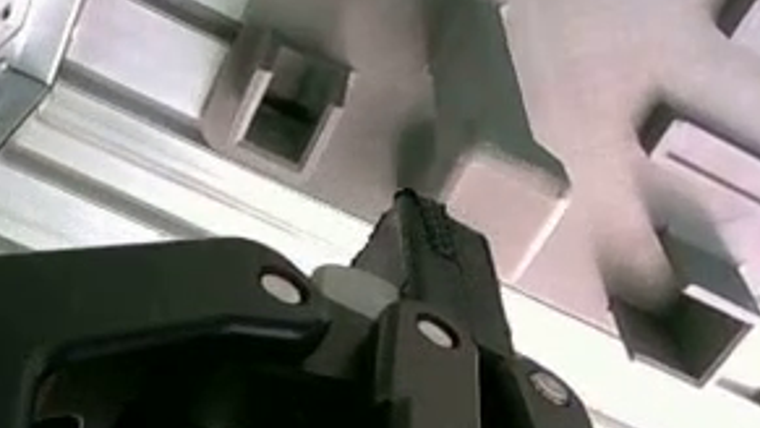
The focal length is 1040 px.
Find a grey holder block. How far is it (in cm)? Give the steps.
Pixel: (688, 340)
Edge pixels: (646, 362), (725, 257)
Apparent size = sqrt((725 - 646)^2 + (362 - 257)^2) = 131 px
Physical size ≈ 4.9 cm
Distance = focal length * physical size / apparent size = 1040 * 4.9 / 131 = 38.9 cm
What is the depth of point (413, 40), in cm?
35.1
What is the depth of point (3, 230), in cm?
40.3
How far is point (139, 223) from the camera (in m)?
0.40
